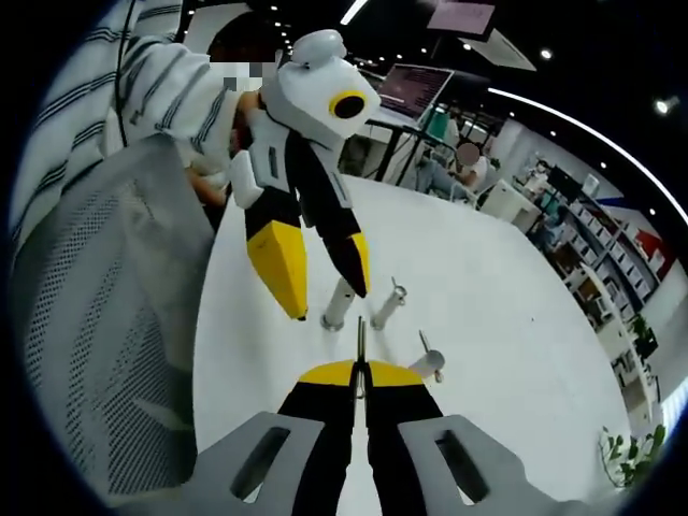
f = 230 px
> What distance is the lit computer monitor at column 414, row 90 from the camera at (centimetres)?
The camera is 58.8cm from the lit computer monitor at column 414, row 90.
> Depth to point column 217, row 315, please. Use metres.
Estimated at 0.197m.
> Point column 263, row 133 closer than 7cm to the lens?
Nope.
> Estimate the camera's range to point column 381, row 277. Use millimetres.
323mm from the camera.
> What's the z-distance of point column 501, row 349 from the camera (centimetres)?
About 28.9cm from the camera.
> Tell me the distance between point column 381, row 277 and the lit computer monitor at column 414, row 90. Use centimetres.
Roughly 67.2cm.
